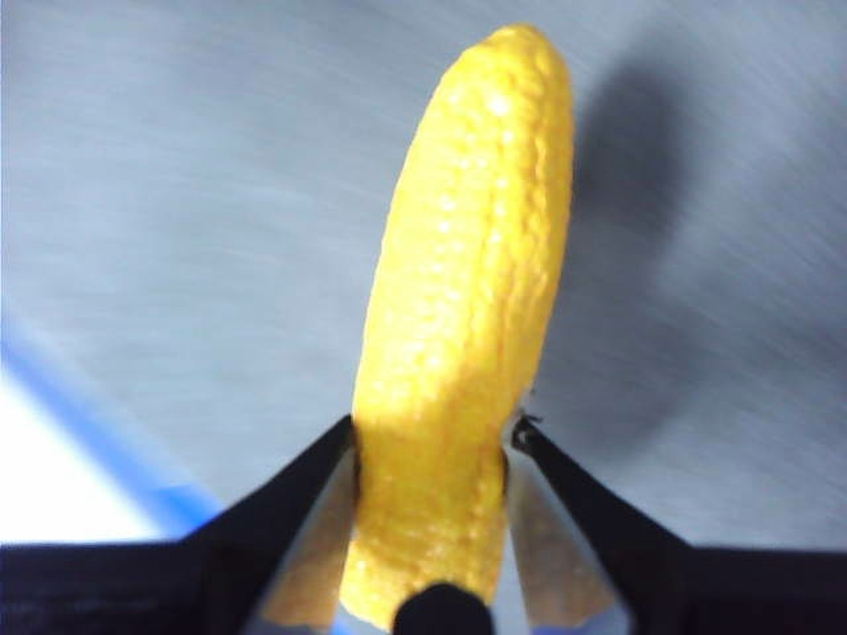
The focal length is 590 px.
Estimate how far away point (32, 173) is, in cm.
26.9
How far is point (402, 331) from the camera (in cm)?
11.1
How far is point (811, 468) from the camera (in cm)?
17.8
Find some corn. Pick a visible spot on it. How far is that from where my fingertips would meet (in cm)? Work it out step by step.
Where the fingertips would meet: pixel (433, 430), depth: about 13.4 cm
Corn: pixel (463, 319), depth: about 10.7 cm
Forward = object depth - fingertip depth = 10.7 - 13.4 = -2.7 cm
Right of the fingertips: about 0.6 cm
Down from the fingertips: about -2.5 cm
Straight-line distance = sqrt(forward^2 + right^2 + down^2) = sqrt((-2.7)^2 + 0.6^2 + (-2.5)^2) = 3.7 cm
